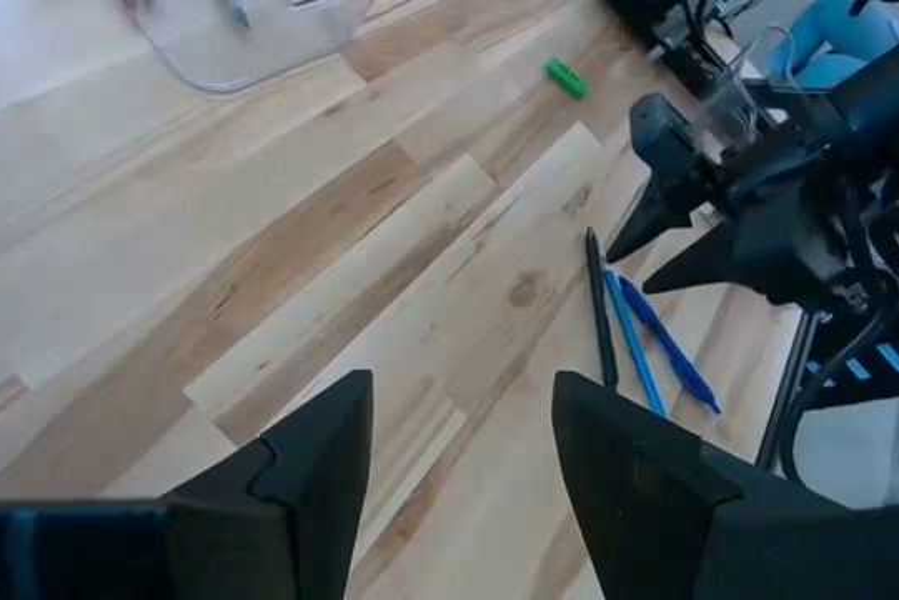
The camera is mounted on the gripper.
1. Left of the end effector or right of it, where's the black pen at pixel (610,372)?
Right.
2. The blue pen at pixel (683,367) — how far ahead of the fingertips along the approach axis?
30.8 centimetres.
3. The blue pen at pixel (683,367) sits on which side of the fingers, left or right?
Right.
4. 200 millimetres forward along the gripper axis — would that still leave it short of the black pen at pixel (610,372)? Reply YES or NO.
YES.
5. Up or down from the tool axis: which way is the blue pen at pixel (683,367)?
Down.
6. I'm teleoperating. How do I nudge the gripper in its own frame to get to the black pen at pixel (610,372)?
Right 13.3 centimetres / down 13.5 centimetres / forward 27.6 centimetres.
